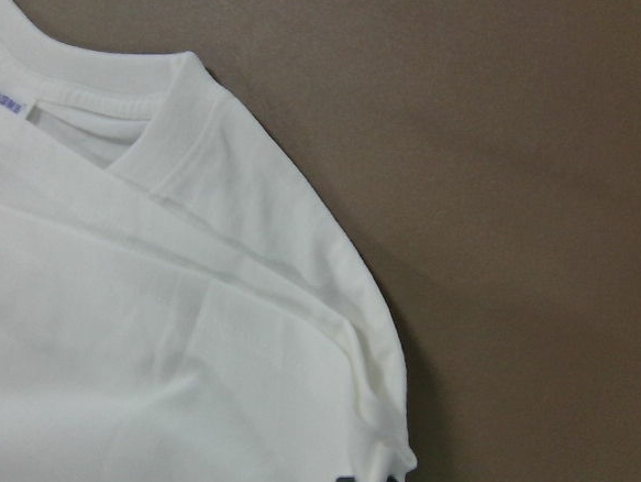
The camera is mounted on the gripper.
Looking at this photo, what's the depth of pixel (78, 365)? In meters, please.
about 0.220 meters
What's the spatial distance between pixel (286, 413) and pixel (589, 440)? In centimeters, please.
about 10.5 centimeters
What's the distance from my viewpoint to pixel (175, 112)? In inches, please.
about 8.2 inches
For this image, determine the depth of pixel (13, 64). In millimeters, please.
about 234 millimeters
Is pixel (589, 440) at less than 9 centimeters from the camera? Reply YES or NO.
NO
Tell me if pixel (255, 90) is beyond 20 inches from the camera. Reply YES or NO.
NO
